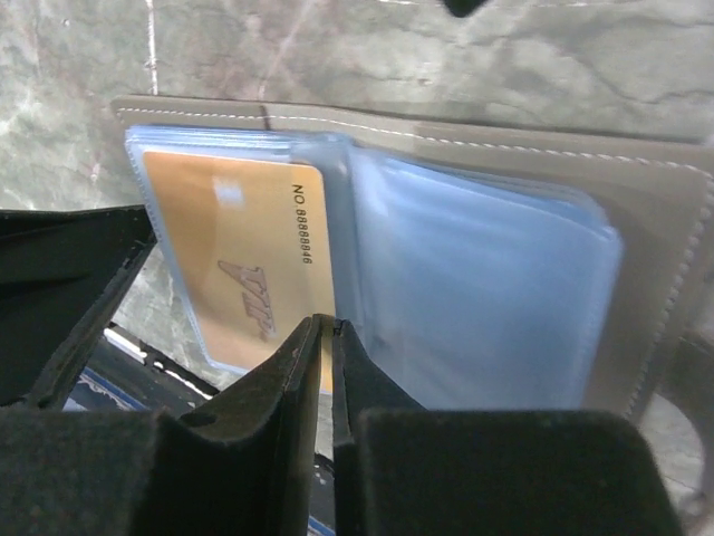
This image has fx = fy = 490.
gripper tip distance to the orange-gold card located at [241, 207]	0.04m
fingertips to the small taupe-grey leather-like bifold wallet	0.09m
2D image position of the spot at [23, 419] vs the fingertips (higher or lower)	lower
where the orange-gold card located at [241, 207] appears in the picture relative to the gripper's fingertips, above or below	above
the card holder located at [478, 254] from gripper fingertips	0.05m
